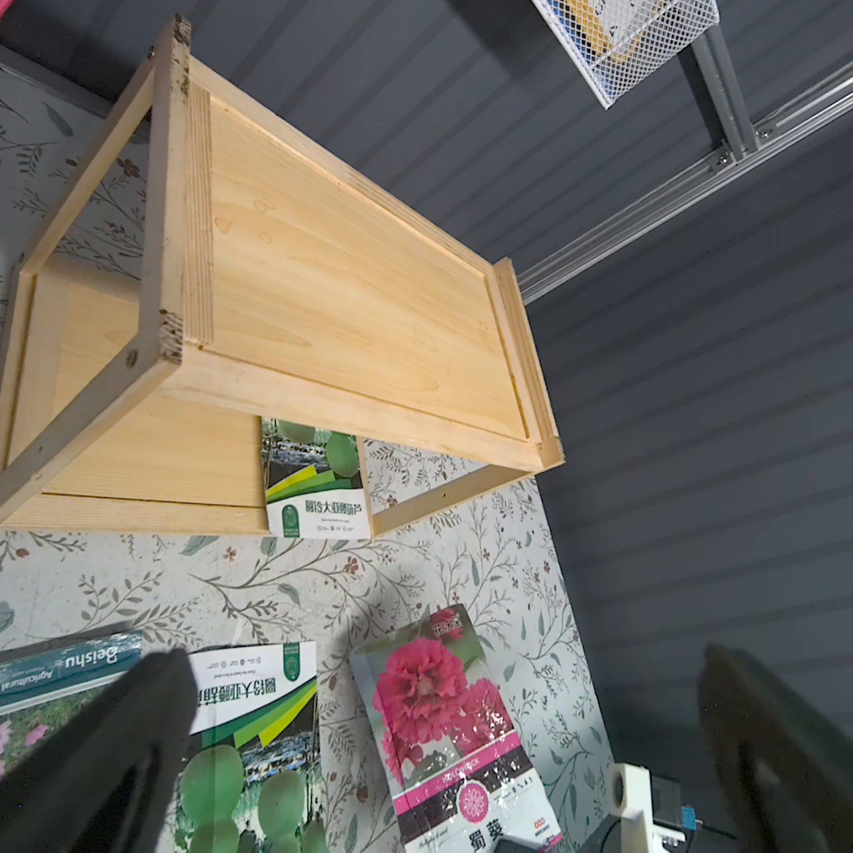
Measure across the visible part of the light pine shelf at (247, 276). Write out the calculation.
Actual size ≈ 36.7 cm
Endpoints: (16, 277), (514, 276)
Size in pixels = √((514 - 16)² + (277 - 276)²) = 498 px
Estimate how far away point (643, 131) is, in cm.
72.3
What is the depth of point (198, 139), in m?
0.248
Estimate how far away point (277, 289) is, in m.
0.257
